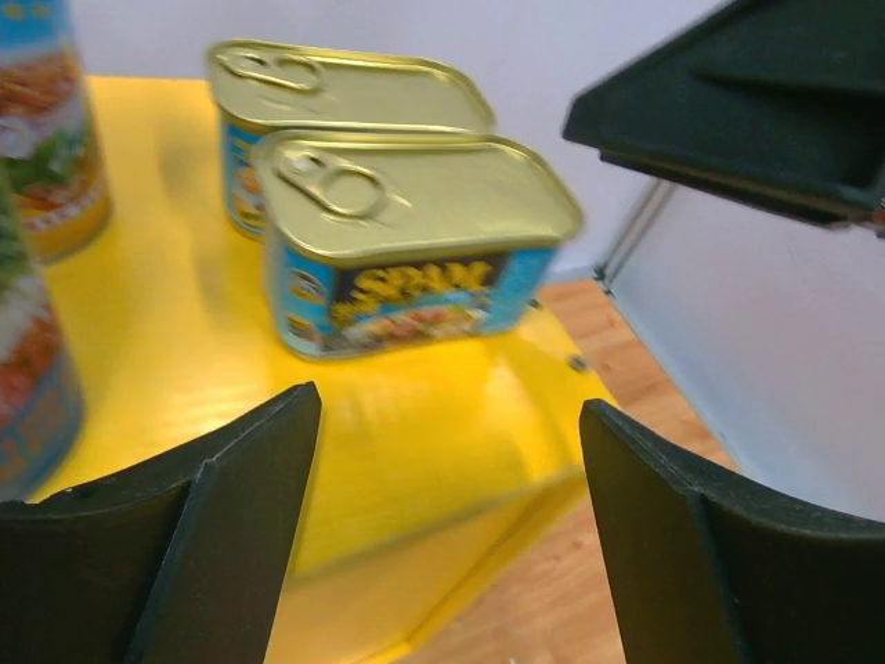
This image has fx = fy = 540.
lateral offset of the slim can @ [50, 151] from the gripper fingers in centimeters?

11.3 to the left

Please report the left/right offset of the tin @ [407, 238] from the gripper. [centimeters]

1.2 to the left

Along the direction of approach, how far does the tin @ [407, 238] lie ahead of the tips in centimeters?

3.5

